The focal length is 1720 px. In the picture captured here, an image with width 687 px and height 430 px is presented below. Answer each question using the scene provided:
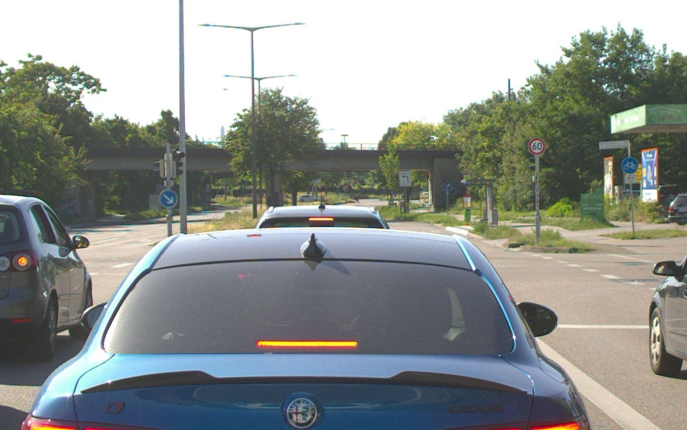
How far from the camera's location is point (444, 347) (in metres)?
4.96

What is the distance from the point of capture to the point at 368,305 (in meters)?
4.72

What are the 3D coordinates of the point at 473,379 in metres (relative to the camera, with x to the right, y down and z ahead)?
(0.36, 0.46, 4.79)

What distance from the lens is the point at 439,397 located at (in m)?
4.49

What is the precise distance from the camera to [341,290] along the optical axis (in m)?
4.97

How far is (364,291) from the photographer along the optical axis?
5.16 metres

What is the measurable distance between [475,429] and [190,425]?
760mm

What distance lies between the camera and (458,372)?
16.0 ft

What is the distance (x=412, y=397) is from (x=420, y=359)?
301mm

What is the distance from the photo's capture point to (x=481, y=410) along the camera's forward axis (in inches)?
181

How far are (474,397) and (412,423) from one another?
0.70 feet

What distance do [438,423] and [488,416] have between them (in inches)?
5.8

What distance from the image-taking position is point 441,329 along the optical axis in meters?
5.01

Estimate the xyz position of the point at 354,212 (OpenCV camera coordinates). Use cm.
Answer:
(10, -2, 1559)

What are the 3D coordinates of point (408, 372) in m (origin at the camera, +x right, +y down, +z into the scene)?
(0.18, 0.44, 4.81)

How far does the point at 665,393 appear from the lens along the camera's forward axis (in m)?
14.0

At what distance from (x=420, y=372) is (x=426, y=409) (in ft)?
1.07
